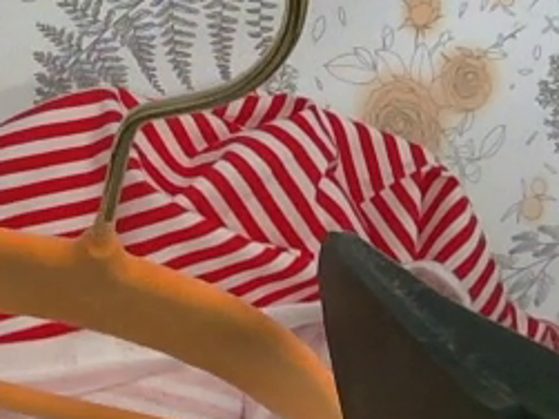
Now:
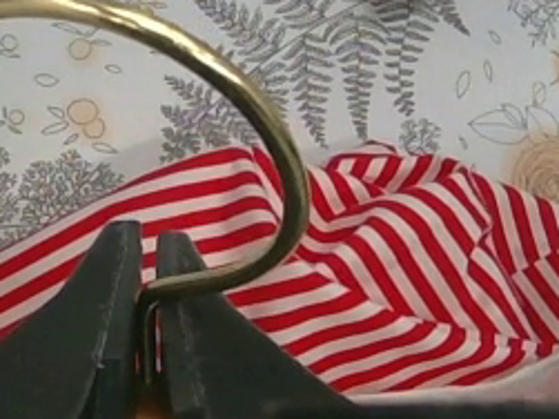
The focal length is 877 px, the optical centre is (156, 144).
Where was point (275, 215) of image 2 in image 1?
[139, 151]
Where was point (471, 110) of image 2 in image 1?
[326, 53]
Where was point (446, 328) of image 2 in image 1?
[295, 252]
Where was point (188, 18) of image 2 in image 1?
out of view
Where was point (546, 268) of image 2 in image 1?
[390, 196]
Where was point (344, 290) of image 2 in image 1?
[199, 219]
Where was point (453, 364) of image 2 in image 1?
[301, 283]
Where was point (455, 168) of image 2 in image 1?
[305, 106]
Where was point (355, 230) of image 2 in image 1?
[213, 165]
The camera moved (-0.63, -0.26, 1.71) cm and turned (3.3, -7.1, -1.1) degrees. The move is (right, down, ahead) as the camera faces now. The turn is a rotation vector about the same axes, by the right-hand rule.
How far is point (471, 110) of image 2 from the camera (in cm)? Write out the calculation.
In image 1: (326, 53)
Lens distortion: small
Corrected for the turn = (326, 53) rotated by (-3.3, 7.1, 1.1) degrees = (442, 106)
Shift in x = 442 - 471 = -29 px
Pixels from centre = 442 - 156 = 286 px
Depth = (focal length * move right - pixels from centre * move ahead) / shift = (877 * (-0.63) - 286 * 1.71) / (-29) = (-552.51 - 489.06) / (-29) = -1041.57 / (-29) = 35.9 cm
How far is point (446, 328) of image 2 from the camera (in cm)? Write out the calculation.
In image 1: (295, 252)
Lens distortion: small
Corrected for the turn = (295, 252) rotated by (-3.3, 7.1, 1.1) degrees = (408, 311)
Shift in x = 408 - 446 = -38 px
Pixels from centre = 408 - 156 = 252 px
Depth = (focal length * move right - pixels from centre * move ahead) / shift = (877 * (-0.63) - 252 * 1.71) / (-38) = (-552.51 - 430.92) / (-38) = -983.43 / (-38) = 25.9 cm
